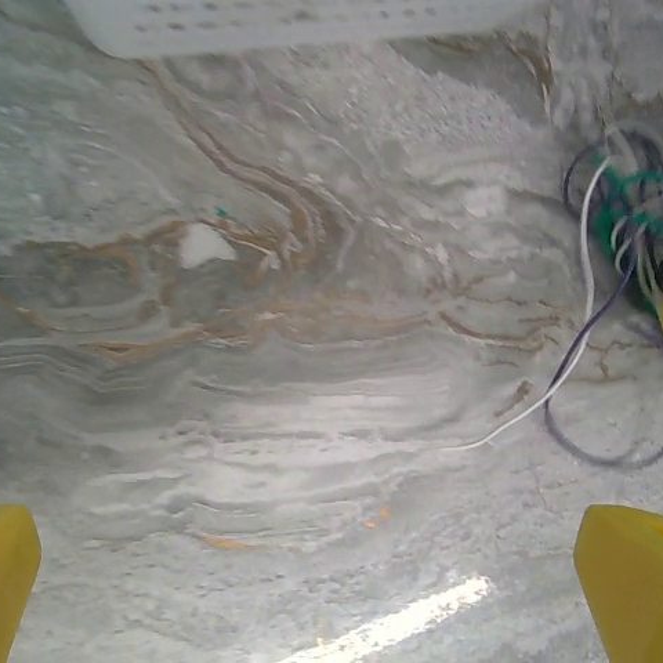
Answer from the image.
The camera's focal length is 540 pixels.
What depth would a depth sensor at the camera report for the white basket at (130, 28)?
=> about 18.5 cm
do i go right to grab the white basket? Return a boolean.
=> false
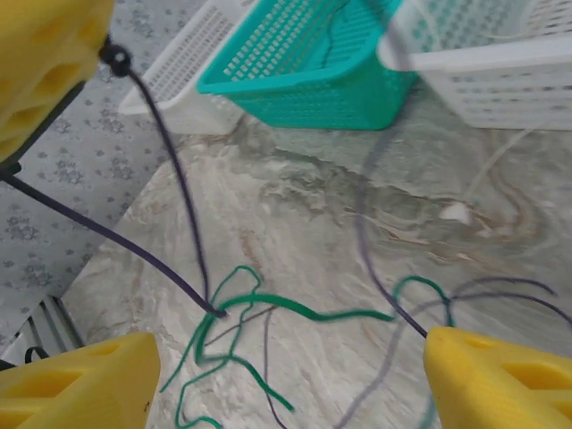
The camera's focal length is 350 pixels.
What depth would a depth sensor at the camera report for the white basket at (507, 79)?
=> about 21.1 cm
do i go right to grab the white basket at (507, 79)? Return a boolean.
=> true
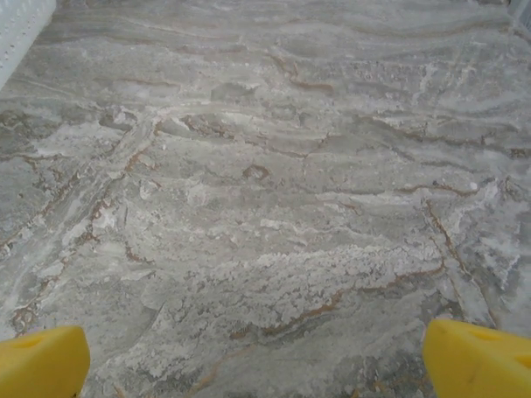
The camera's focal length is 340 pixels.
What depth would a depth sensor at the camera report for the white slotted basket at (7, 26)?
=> about 23.1 cm
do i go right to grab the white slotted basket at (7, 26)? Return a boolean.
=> false
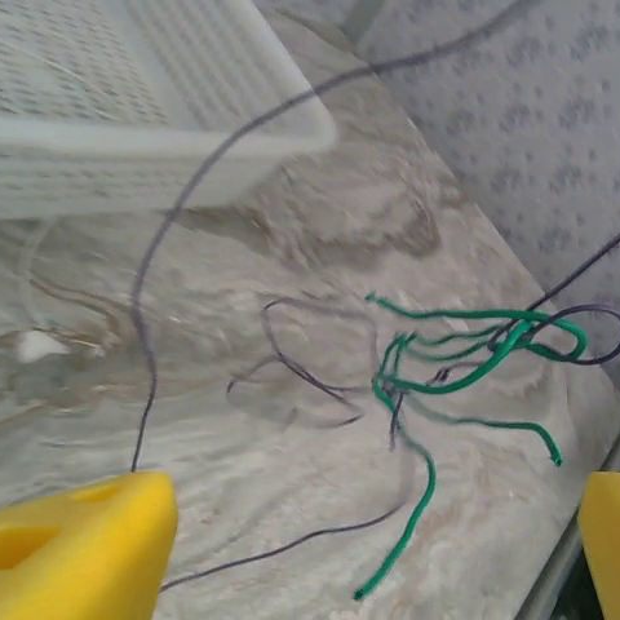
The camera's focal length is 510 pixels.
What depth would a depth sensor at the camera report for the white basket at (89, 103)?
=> about 37.1 cm
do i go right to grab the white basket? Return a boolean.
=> false
